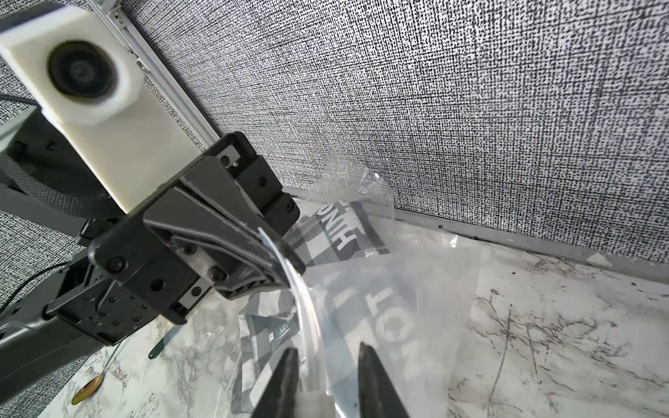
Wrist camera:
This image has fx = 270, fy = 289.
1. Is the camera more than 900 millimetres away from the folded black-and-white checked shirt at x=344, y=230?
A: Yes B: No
B
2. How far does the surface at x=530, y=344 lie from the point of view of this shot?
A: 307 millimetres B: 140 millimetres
A
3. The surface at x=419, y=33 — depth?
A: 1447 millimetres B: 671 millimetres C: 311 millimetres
C
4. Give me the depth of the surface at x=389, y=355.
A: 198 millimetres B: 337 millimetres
B
